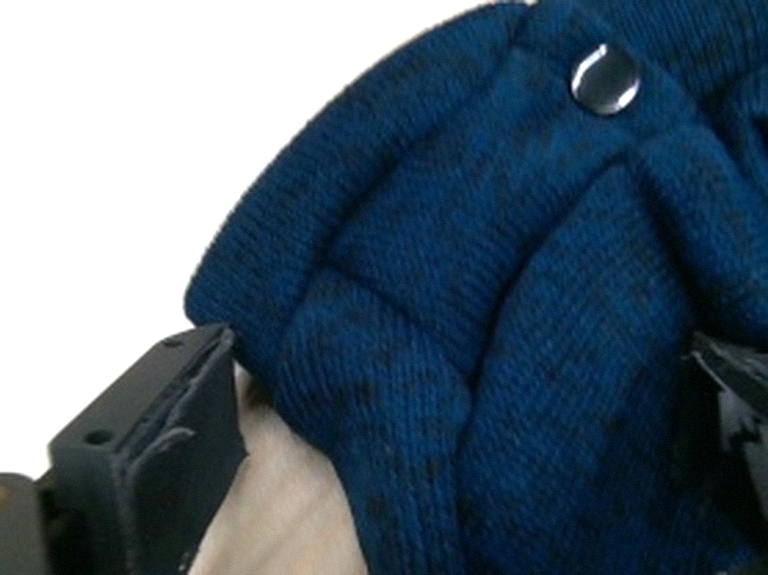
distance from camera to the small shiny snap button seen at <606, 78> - 104 mm
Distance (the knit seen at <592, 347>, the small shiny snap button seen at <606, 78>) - 49 mm
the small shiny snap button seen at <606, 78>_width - 12 mm
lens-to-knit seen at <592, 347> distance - 88 mm
